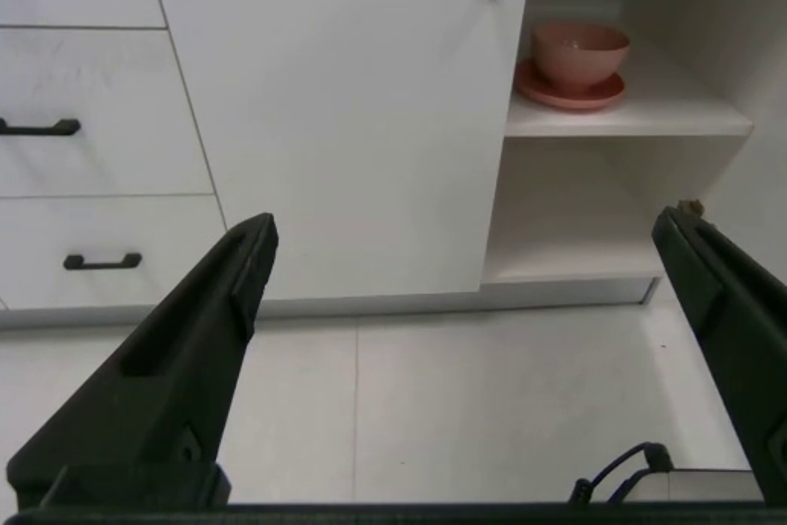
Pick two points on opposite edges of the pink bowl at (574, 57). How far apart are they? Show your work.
True span ≈ 12.5 cm
Endpoints: (535, 57), (624, 57)
Span in the image = 624 - 535 = 89 px
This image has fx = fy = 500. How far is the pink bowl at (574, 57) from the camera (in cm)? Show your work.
Depth = focal length · true span / span in the image = 500 · 12.5 / 89 = 70.2 cm
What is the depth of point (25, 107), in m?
0.570
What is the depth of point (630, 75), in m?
0.796
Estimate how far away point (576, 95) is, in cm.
70.5
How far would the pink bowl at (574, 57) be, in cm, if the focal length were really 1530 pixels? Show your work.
Depth = focal length · true span / span in the image = 1530 · 12.5 / 89 = 214.9 cm
